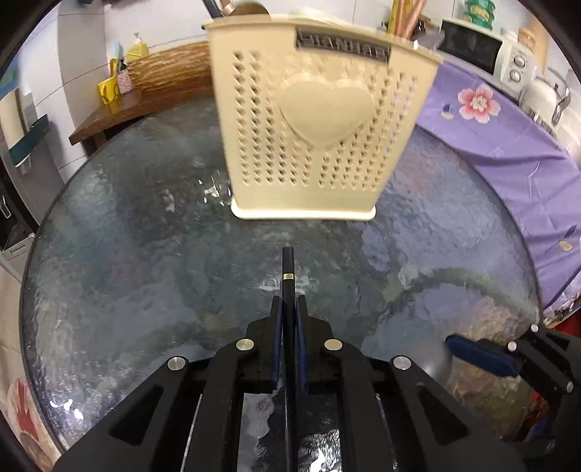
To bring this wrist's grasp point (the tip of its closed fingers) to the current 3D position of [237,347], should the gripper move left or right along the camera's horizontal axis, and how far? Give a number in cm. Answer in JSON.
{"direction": "left", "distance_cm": 2.0}

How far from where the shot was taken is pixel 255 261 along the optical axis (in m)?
0.17

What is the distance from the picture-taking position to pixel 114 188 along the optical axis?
21.5 centimetres

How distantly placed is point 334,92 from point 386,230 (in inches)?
5.37

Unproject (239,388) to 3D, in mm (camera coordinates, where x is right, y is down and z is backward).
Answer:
(-17, 47, -61)

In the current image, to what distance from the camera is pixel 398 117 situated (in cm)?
11.6

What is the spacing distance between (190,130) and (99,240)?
231 mm

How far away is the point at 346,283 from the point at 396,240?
73 millimetres

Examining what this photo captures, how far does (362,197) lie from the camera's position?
0.18 meters

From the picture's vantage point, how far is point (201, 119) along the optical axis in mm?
331

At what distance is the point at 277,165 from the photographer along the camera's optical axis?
152 mm

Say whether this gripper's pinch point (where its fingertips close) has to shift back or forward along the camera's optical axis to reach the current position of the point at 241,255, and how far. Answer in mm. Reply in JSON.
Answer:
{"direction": "forward", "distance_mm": 41}

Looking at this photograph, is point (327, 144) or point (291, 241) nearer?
point (327, 144)

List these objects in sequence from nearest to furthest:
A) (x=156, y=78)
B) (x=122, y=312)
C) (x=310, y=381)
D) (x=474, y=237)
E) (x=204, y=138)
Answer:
(x=310, y=381)
(x=122, y=312)
(x=474, y=237)
(x=204, y=138)
(x=156, y=78)

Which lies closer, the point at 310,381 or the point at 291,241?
the point at 310,381

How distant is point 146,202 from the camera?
0.658ft

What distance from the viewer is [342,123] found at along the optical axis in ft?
0.40

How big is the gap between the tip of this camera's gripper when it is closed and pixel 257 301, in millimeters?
30

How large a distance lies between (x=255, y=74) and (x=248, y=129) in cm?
3.8

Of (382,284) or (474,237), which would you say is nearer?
(382,284)

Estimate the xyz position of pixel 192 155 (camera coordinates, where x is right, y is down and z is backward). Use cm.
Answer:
(-12.7, -11.6, -25.5)

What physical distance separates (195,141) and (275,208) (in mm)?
194

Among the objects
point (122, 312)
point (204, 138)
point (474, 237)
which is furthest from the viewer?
point (204, 138)

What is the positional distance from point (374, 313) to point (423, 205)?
157mm

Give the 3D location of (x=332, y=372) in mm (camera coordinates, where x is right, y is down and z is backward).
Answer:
(15, 45, -69)

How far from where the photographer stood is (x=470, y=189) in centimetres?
27.1

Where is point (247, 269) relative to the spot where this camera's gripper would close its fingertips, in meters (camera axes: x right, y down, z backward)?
(-0.032, -0.016, -0.033)
